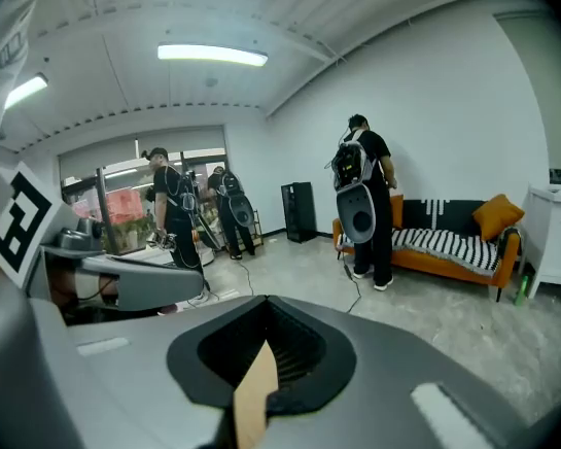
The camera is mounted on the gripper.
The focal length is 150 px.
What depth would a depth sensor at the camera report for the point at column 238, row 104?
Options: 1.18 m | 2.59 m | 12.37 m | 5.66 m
2.59 m
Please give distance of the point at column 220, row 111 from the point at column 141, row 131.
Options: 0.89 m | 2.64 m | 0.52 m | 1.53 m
1.53 m
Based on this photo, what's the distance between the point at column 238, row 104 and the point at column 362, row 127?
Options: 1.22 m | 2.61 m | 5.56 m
2.61 m
